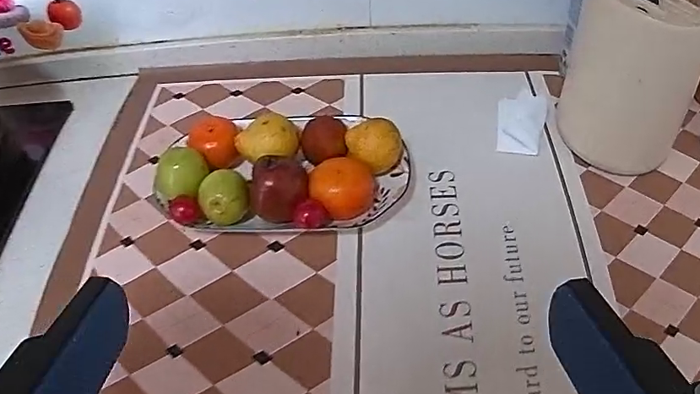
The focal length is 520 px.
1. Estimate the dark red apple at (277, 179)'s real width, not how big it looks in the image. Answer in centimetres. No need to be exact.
6 centimetres.
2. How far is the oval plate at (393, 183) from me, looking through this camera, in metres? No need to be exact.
0.55 metres.
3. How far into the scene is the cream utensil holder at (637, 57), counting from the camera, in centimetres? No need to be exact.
45 centimetres.
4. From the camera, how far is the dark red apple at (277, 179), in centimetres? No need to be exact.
50 centimetres.
